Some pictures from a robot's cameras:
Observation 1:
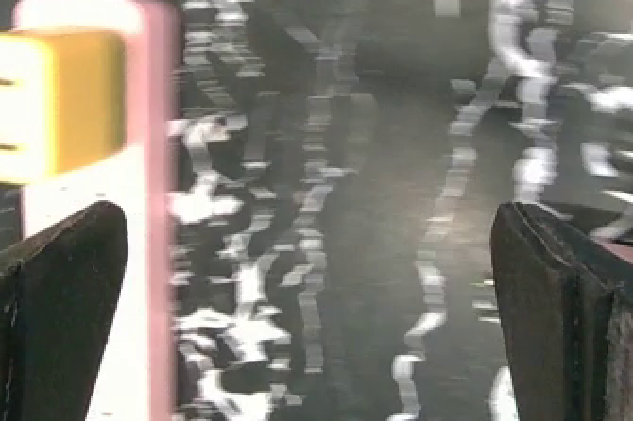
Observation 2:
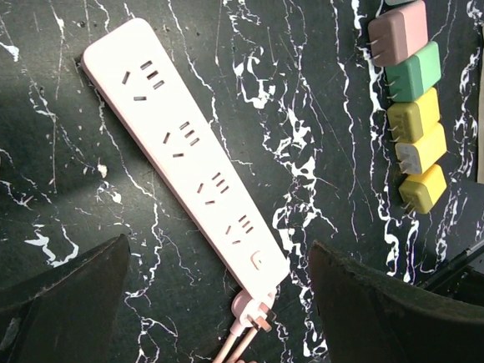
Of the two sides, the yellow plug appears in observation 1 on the left.
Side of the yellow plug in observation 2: right.
